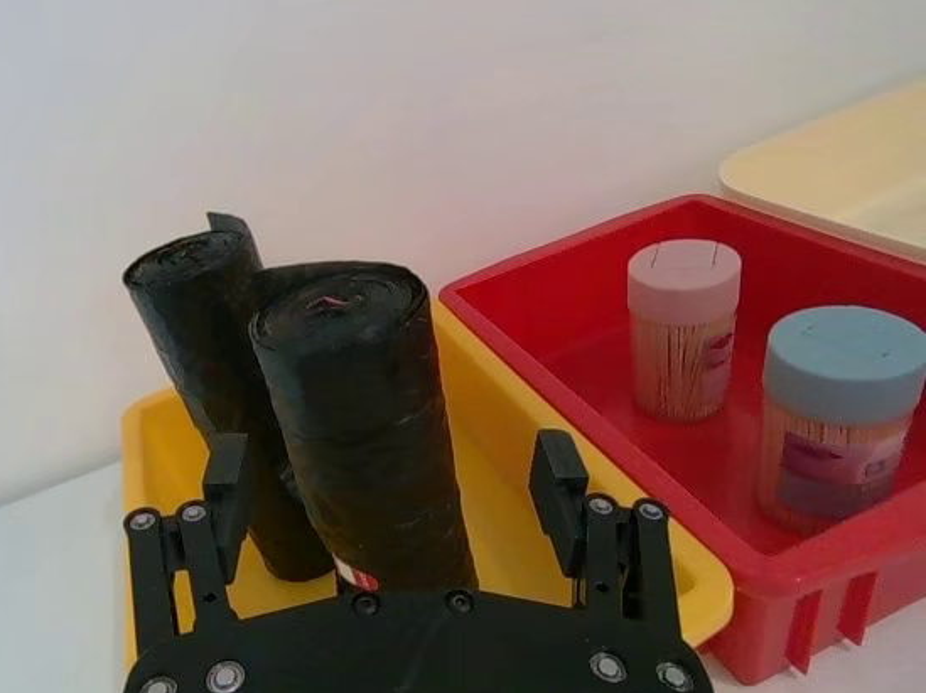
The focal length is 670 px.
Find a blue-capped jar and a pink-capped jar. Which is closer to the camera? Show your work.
Blue-capped jar: at (842, 415), depth ≈ 22.1 cm
Pink-capped jar: at (685, 322), depth ≈ 28.7 cm
Depths: 22.1 < 28.7
Answer: blue-capped jar
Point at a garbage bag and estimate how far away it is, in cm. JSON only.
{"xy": [355, 408], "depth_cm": 15.8}
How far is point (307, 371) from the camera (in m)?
0.15
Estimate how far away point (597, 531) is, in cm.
14.6
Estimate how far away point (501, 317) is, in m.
0.38
